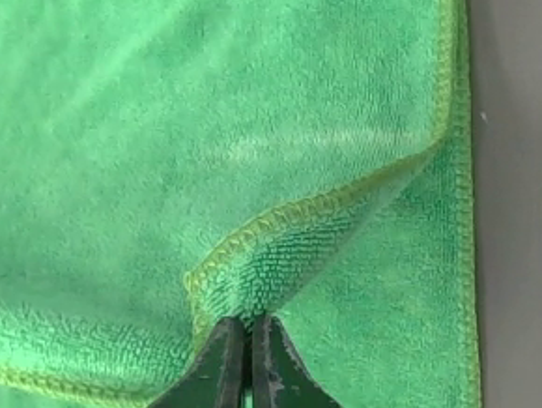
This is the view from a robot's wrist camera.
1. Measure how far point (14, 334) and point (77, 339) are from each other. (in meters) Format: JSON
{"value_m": 0.019}
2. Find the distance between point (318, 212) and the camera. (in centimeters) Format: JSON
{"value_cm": 16.5}
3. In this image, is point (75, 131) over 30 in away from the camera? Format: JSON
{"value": false}
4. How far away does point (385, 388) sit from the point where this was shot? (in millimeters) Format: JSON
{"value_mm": 232}
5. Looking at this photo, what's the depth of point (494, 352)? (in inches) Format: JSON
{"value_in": 8.5}
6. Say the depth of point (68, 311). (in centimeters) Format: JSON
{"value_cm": 18.3}
